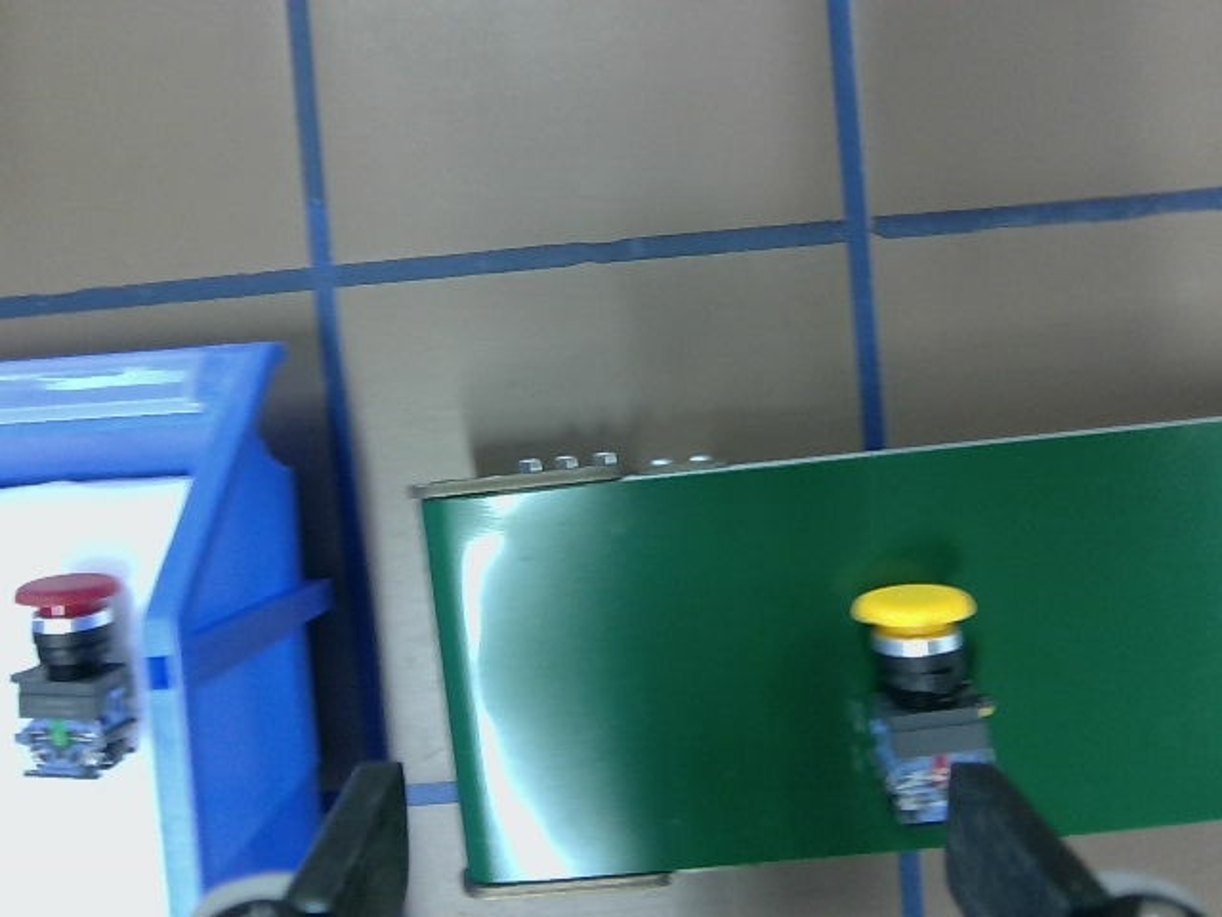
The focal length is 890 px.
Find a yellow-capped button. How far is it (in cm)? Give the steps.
Pixel: (913, 610)
Edge pixels: (852, 611), (974, 611)
Span in the image = 974 - 852 = 122 px
Actual span ≈ 4.4 cm
Depth = focal length * actual span / span in the image = 890 * 4.4 / 122 = 32.1 cm
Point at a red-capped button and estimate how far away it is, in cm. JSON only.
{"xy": [69, 593], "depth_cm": 34.5}
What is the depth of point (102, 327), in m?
0.400
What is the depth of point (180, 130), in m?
0.396
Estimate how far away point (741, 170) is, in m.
0.391
